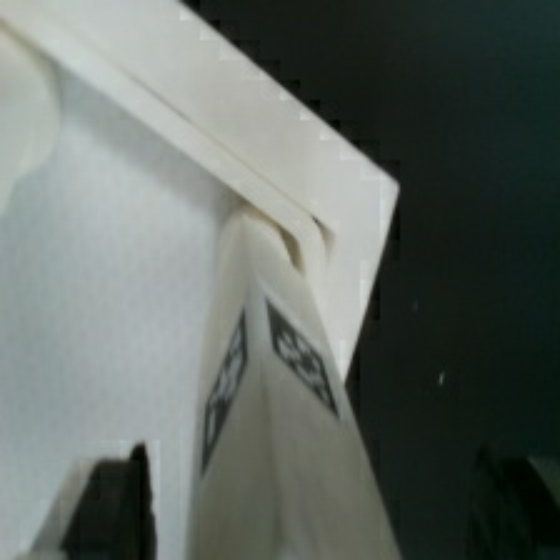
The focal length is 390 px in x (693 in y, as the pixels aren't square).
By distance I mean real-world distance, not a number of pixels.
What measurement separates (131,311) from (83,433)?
0.136ft

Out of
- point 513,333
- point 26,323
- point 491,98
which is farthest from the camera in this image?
point 513,333

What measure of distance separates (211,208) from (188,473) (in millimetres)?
78

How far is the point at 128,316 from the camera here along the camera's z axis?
181mm

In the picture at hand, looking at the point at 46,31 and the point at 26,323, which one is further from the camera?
the point at 26,323

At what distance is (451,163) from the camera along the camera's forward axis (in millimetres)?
197

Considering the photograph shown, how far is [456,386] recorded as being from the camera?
22.0cm

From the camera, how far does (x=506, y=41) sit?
7.50 inches

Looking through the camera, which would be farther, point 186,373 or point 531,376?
point 531,376

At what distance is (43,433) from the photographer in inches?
7.23

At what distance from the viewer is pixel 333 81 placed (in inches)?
7.11

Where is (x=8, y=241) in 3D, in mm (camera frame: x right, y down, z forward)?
(-116, -8, 167)

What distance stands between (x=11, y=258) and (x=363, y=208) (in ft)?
0.492

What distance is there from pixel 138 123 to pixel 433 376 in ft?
0.543

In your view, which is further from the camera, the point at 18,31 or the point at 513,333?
the point at 513,333

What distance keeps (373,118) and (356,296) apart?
0.166 feet

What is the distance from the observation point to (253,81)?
149 millimetres

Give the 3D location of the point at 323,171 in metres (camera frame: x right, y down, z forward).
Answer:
(0.016, -0.024, 0.160)

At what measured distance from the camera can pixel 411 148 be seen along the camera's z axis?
19.2cm

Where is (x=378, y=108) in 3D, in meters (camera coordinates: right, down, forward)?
(0.045, -0.044, 0.186)

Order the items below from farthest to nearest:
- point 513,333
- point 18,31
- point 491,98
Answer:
point 513,333, point 491,98, point 18,31

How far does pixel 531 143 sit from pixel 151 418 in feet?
0.673

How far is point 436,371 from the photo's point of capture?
8.50 inches
